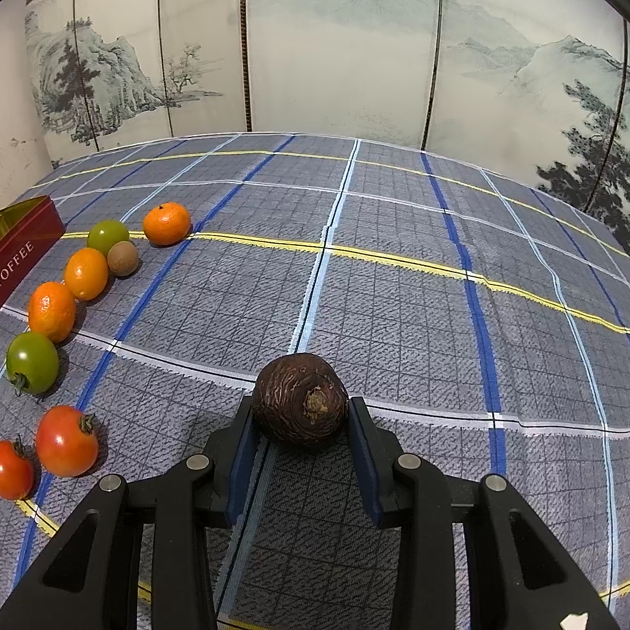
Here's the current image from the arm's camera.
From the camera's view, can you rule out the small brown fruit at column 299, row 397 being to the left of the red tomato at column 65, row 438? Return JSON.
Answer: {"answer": "yes"}
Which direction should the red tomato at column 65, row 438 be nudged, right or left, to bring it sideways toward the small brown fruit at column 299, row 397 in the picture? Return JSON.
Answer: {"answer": "right"}
